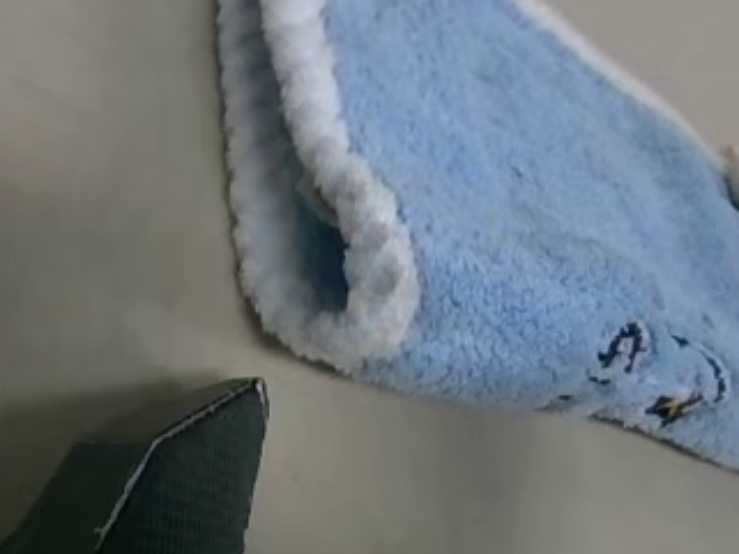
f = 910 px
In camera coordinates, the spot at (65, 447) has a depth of nine centimetres.
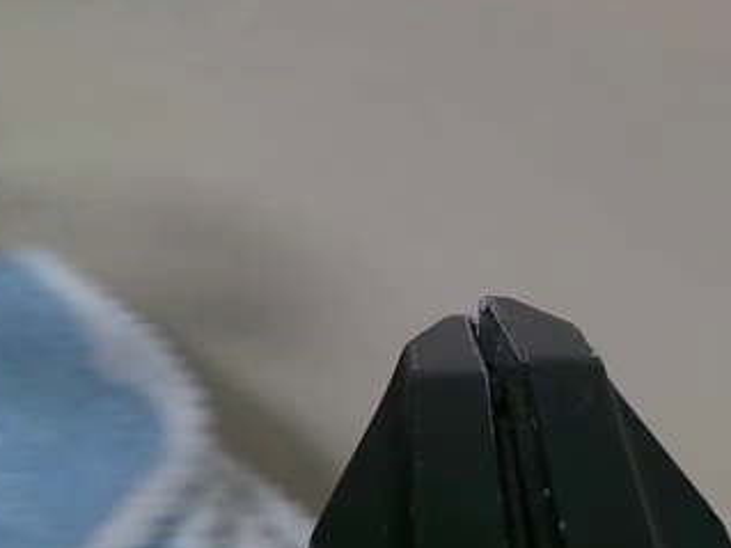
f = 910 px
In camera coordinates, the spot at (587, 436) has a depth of seven centimetres.
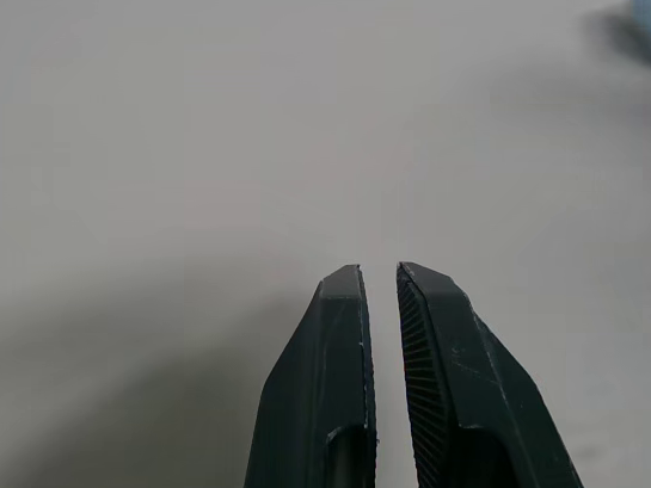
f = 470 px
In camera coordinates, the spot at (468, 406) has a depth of six centimetres.
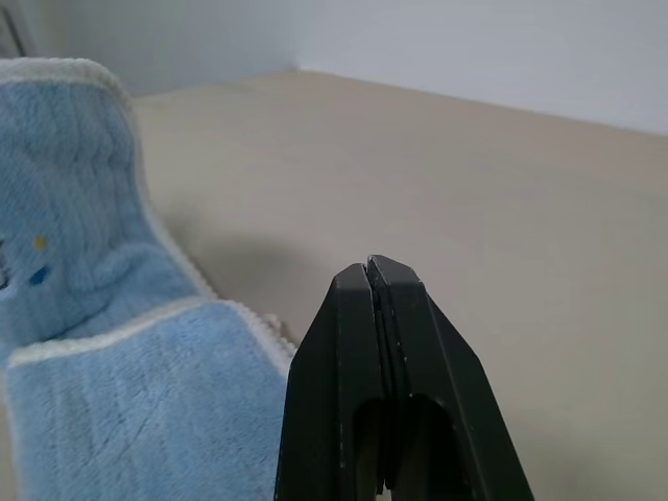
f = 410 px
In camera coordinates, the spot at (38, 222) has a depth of seventeen centimetres.
